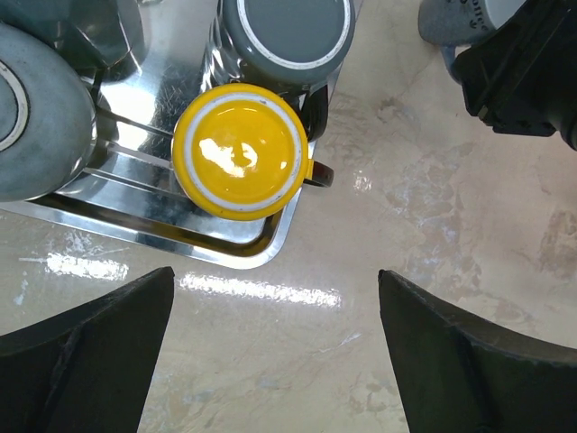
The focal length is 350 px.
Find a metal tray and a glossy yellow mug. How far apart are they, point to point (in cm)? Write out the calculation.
Metal tray: at (127, 198), depth: about 27.1 cm
Glossy yellow mug: at (241, 161), depth: about 20.8 cm
Gap across the image: about 9.9 cm
Depth gap = 27.1 - 20.8 = 6.3 cm
Straight-line distance = sqrt(gap across the image^2 + depth gap^2) = sqrt(9.9^2 + 6.3^2) = 11.7 cm
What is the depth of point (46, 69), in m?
0.181
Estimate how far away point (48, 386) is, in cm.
7.2
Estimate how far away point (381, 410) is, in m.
0.372
